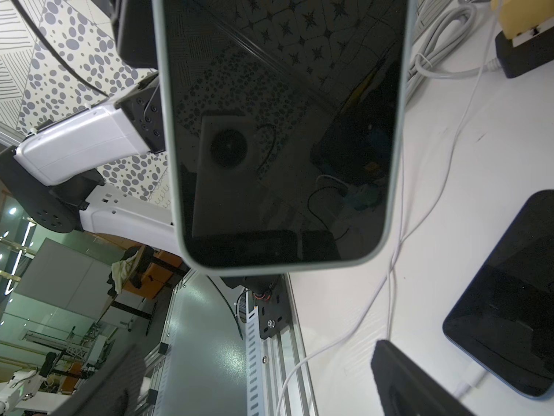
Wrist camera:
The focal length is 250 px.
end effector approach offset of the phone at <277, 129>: 0.6 inches
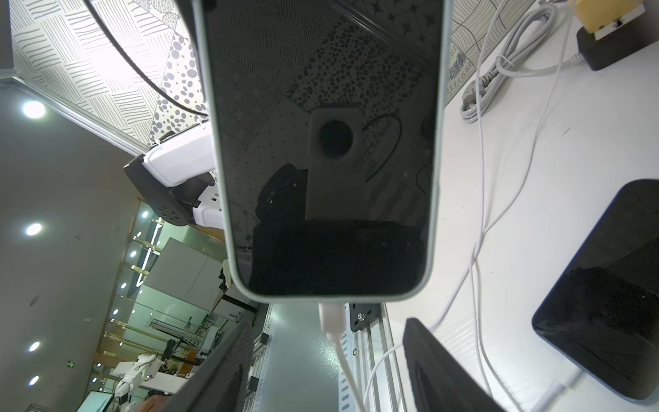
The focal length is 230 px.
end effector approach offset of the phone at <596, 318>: 2.3 inches
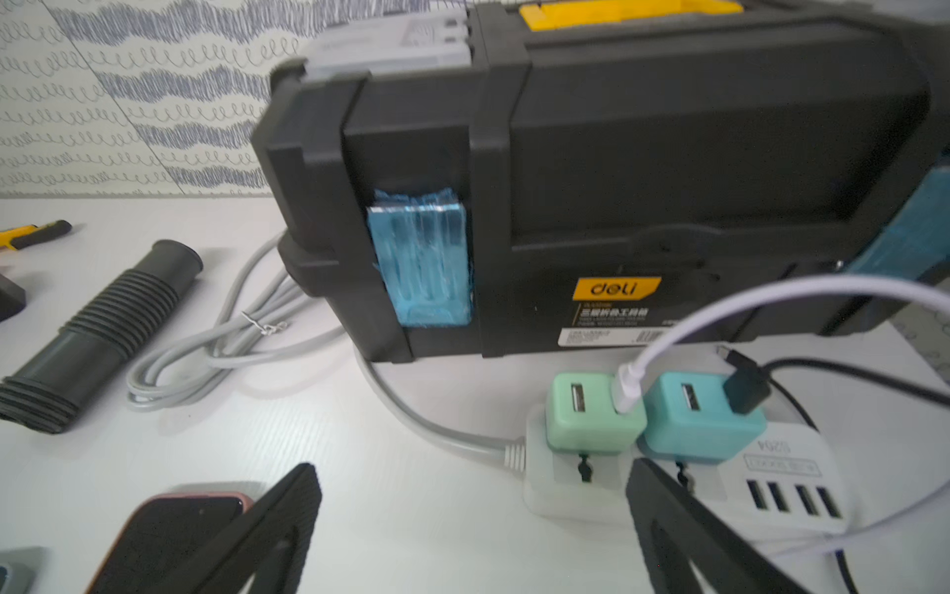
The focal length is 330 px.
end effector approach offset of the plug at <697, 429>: 1.7 inches
